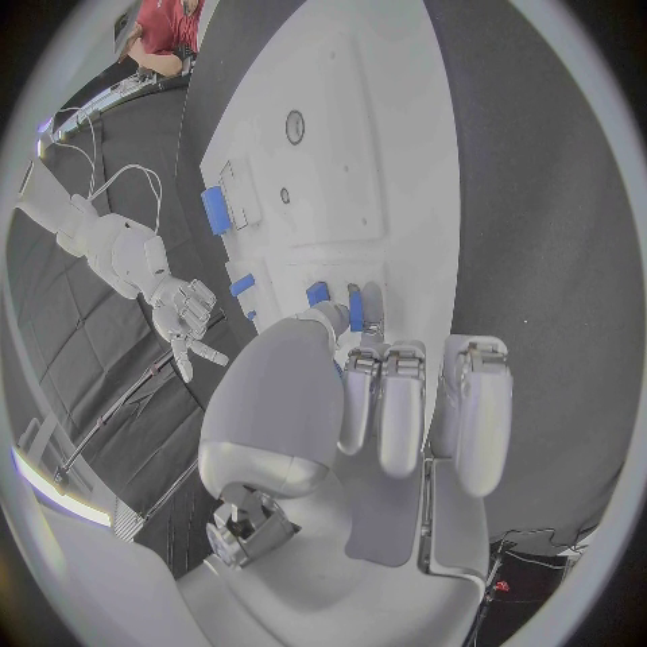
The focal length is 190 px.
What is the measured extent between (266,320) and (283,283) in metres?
0.09

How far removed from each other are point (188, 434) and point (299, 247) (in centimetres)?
131.1

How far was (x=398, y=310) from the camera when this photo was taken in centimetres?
13.9

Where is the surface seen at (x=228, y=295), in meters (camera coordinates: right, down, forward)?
(-0.286, -0.069, 0.486)

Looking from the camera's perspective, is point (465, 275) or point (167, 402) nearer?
point (465, 275)

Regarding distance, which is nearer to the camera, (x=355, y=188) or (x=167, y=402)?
(x=355, y=188)

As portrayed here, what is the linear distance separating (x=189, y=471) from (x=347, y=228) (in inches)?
56.53

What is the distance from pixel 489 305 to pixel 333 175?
12.9 centimetres

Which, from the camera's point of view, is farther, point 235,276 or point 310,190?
point 235,276

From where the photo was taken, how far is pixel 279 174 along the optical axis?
0.471ft

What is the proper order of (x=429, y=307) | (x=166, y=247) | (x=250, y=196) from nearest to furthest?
(x=429, y=307)
(x=250, y=196)
(x=166, y=247)

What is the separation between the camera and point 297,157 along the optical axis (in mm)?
124

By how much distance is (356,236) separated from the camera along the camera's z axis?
0.13m

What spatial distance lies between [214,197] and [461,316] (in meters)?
0.33

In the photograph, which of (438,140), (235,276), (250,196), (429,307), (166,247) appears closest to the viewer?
(438,140)

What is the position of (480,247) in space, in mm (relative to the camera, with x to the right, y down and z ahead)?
(93, -38, 84)

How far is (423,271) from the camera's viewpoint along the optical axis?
11.1 cm

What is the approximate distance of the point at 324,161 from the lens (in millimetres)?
112

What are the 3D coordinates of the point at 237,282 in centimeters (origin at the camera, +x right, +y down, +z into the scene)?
(-13.2, -5.1, 25.0)

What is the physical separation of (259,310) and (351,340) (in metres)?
0.18

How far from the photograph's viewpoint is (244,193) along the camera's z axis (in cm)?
18.1

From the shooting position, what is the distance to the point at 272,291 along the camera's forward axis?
260 mm

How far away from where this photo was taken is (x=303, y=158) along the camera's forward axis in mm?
120
